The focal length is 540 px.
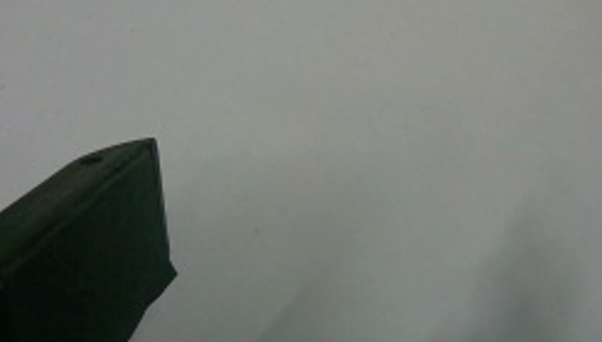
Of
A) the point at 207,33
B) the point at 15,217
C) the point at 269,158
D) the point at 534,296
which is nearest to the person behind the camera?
the point at 15,217

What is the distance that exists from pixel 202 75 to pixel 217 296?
7.3cm

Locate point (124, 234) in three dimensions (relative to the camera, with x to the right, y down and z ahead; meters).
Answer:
(-0.025, 0.009, 0.081)

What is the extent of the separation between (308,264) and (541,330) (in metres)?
0.061

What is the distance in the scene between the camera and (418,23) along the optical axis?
189mm

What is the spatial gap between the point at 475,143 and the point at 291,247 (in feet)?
0.215

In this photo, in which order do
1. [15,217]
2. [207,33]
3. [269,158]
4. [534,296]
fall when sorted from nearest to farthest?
[15,217] → [534,296] → [269,158] → [207,33]

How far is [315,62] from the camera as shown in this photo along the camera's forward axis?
17.8 centimetres

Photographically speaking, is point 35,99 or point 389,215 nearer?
point 389,215

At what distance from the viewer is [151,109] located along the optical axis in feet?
0.544

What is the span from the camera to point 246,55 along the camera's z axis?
179 millimetres

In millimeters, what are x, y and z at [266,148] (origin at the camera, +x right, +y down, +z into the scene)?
(-10, -7, 159)

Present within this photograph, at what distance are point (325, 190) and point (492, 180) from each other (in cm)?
5.0

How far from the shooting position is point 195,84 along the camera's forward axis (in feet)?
0.562

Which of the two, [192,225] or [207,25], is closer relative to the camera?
[192,225]

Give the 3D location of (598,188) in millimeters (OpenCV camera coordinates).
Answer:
(90, 6, 152)

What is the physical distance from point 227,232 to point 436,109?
7.5 cm

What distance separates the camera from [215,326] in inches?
5.17

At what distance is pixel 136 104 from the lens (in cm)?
16.7

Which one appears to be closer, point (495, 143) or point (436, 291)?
point (436, 291)

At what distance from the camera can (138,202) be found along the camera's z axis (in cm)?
8.3

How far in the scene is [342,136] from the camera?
162 mm
